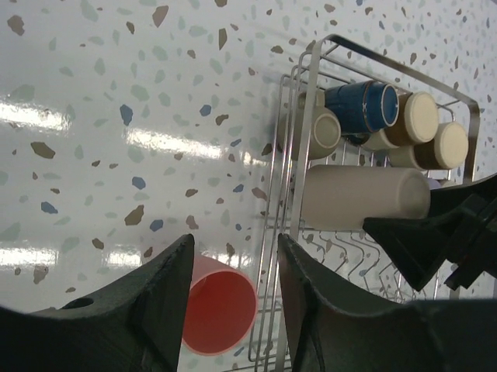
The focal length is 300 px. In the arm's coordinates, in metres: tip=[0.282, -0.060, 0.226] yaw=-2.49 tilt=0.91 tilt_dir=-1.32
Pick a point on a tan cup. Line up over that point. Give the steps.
Tan cup: at (324, 125)
Where the gripper would land: (157, 204)
Gap right in the image ≈ 0.170 m
Gap up in the image ≈ 0.089 m
Image right, in the arm's axes = (cos(yaw), sin(yaw)) = (cos(-2.49), sin(-2.49)) = (-0.795, -0.606)
Image up, in the arm's axes = (-sin(yaw), cos(yaw)) = (0.606, -0.795)
Move = gap right * image right + gap up * image up = 0.170 * (-0.795, -0.606) + 0.089 * (0.606, -0.795) = (-0.081, -0.174) m
Goal = tip + move = (0.282, -0.060) + (-0.081, -0.174) = (0.201, -0.234) m
Length of the move = sqrt((-0.081)^2 + (-0.174)^2) = 0.192 m
Lined up already (within 0.02 m)? 0.192 >= 0.02, so no
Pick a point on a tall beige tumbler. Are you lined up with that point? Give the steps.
Tall beige tumbler: at (342, 194)
Where the gripper would land: (157, 204)
Gap right in the image ≈ 0.171 m
Gap up in the image ≈ 0.013 m
Image right, in the arm's axes = (cos(yaw), sin(yaw)) = (cos(-2.49), sin(-2.49)) = (-0.795, -0.606)
Image up, in the arm's axes = (-sin(yaw), cos(yaw)) = (0.606, -0.795)
Move = gap right * image right + gap up * image up = 0.171 * (-0.795, -0.606) + 0.013 * (0.606, -0.795) = (-0.128, -0.114) m
Goal = tip + move = (0.282, -0.060) + (-0.128, -0.114) = (0.154, -0.174) m
Length of the move = sqrt((-0.128)^2 + (-0.114)^2) = 0.171 m
Lined up (within 0.02 m)? 0.171 >= 0.02, so no
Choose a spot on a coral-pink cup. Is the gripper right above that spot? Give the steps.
Coral-pink cup: at (221, 309)
Where the gripper would land: (157, 204)
Gap right in the image ≈ 0.052 m
Gap up in the image ≈ -0.105 m
Image right, in the arm's axes = (cos(yaw), sin(yaw)) = (cos(-2.49), sin(-2.49)) = (-0.795, -0.606)
Image up, in the arm's axes = (-sin(yaw), cos(yaw)) = (0.606, -0.795)
Move = gap right * image right + gap up * image up = 0.052 * (-0.795, -0.606) + (-0.105) * (0.606, -0.795) = (-0.105, 0.052) m
Goal = tip + move = (0.282, -0.060) + (-0.105, 0.052) = (0.177, -0.008) m
Length of the move = sqrt((-0.105)^2 + 0.052^2) = 0.117 m
Lined up (within 0.02 m)? 0.117 >= 0.02, so no
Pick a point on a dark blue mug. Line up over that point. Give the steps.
Dark blue mug: at (365, 108)
Where the gripper would land: (157, 204)
Gap right in the image ≈ 0.216 m
Gap up in the image ≈ 0.112 m
Image right, in the arm's axes = (cos(yaw), sin(yaw)) = (cos(-2.49), sin(-2.49)) = (-0.795, -0.606)
Image up, in the arm's axes = (-sin(yaw), cos(yaw)) = (0.606, -0.795)
Move = gap right * image right + gap up * image up = 0.216 * (-0.795, -0.606) + 0.112 * (0.606, -0.795) = (-0.104, -0.220) m
Goal = tip + move = (0.282, -0.060) + (-0.104, -0.220) = (0.178, -0.280) m
Length of the move = sqrt((-0.104)^2 + (-0.220)^2) = 0.243 m
Lined up already (within 0.02 m)? 0.243 >= 0.02, so no
